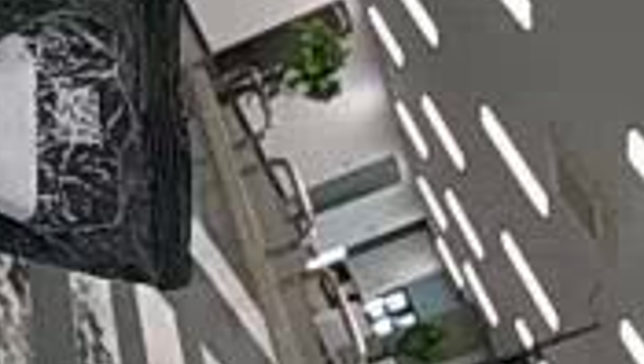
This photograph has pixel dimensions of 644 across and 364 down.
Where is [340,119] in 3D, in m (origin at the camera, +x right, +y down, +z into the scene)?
(0.135, -0.593, 7.619)

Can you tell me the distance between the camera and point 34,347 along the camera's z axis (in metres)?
2.47

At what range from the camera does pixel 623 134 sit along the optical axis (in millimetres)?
4587

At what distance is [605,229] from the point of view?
17.339 feet

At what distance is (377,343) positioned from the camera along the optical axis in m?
7.43

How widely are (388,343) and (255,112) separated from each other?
2.40m

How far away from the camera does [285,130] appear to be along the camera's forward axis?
7.60m

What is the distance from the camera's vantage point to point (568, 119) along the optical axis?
5.14 metres

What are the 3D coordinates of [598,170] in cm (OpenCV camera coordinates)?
(158.0, -8.0, 507.9)

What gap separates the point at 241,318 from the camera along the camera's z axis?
5726 millimetres

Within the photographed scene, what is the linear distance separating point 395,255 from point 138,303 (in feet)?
13.76

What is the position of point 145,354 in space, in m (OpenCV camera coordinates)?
(-0.787, 0.764, 3.510)

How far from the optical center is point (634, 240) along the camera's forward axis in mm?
5022

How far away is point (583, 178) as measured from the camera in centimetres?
530.8
